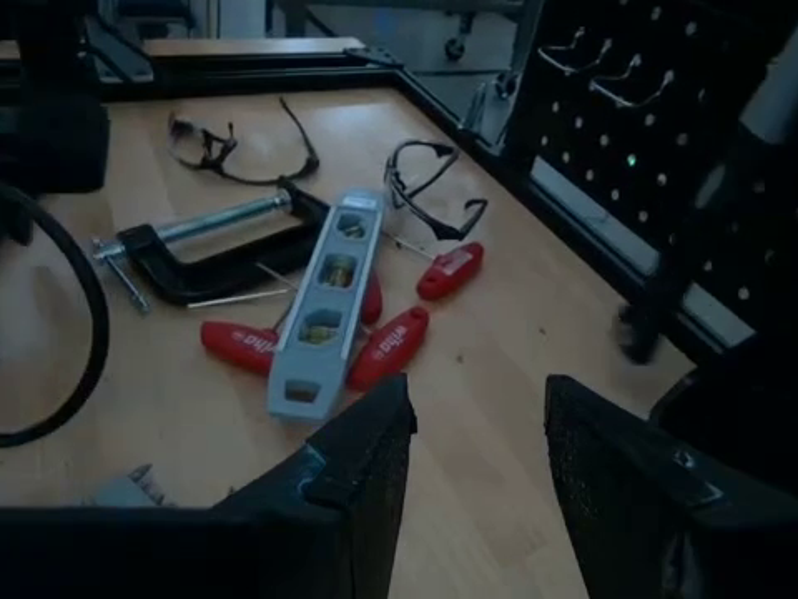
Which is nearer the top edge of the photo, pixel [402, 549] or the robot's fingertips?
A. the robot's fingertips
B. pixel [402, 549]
A
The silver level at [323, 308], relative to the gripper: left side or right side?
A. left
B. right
A
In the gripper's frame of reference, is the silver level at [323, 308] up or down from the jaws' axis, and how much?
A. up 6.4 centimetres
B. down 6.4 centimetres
B
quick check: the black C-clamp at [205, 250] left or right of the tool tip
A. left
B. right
A
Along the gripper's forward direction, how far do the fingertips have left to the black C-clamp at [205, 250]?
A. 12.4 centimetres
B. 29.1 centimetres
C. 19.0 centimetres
B
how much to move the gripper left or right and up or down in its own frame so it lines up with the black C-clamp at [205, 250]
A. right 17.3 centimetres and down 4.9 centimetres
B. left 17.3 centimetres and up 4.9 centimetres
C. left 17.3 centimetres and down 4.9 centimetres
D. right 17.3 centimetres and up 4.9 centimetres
C
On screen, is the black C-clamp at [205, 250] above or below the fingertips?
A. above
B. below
A
